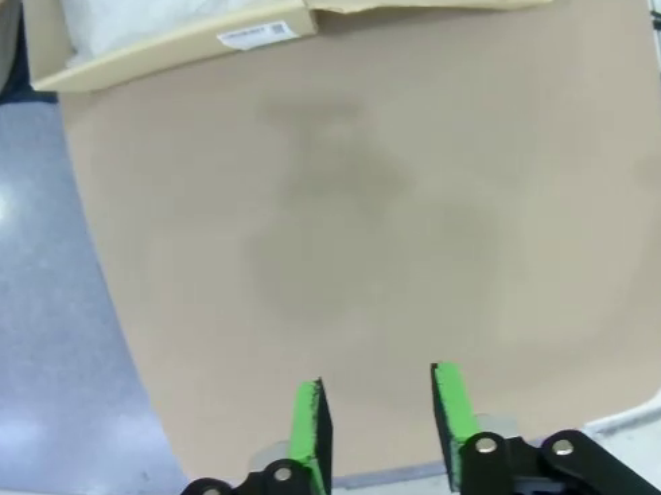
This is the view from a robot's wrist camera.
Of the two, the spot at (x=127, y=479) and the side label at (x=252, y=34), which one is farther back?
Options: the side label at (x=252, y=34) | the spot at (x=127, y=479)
the spot at (x=127, y=479)

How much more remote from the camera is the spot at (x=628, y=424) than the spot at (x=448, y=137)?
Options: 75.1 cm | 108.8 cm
108.8 cm

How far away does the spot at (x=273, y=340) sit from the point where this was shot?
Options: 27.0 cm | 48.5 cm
48.5 cm

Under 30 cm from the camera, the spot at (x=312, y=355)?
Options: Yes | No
No

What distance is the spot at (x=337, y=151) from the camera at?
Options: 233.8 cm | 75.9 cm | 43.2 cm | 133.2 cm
43.2 cm

